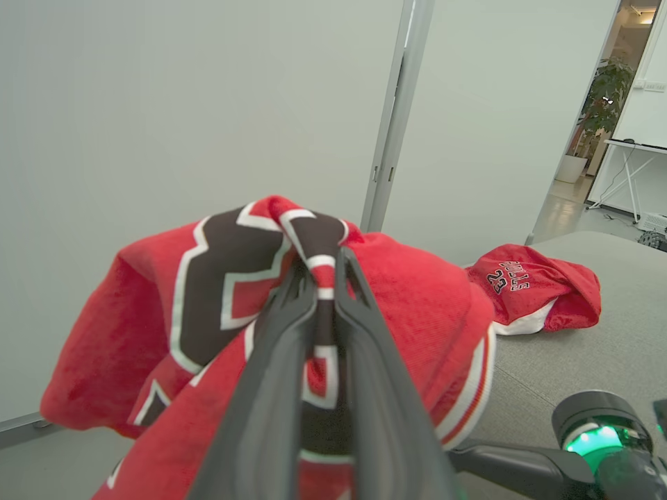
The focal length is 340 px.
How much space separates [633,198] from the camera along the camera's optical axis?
3.256 m

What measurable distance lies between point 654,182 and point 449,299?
166.35 inches

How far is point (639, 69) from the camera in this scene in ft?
10.334

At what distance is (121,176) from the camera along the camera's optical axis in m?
0.464

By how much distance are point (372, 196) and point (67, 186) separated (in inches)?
23.78

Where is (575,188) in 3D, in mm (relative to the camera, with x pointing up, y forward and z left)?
(707, 3937, -2768)

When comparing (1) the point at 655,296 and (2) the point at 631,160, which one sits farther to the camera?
(2) the point at 631,160

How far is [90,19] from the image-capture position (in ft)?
1.197

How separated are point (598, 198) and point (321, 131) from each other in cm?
405.5

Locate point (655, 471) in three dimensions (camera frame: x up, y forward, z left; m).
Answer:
(-0.095, 0.145, -0.138)

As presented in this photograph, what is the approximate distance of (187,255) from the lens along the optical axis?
0.089 m

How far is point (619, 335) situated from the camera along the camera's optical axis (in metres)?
0.521

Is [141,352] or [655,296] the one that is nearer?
[141,352]

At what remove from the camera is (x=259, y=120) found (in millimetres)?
556

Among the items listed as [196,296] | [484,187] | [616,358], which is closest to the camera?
[196,296]

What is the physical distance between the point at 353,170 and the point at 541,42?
0.724m

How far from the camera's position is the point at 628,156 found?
127.91 inches

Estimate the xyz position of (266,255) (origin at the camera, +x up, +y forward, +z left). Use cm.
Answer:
(-0.1, 9.0, 1.8)

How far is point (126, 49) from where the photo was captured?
0.400 metres

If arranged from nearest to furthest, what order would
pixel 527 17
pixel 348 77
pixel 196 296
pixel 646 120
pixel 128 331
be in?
pixel 196 296, pixel 128 331, pixel 348 77, pixel 527 17, pixel 646 120

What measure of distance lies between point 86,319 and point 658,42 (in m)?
4.586

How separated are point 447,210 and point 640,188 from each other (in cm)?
340.6

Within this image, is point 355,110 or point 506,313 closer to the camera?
point 506,313
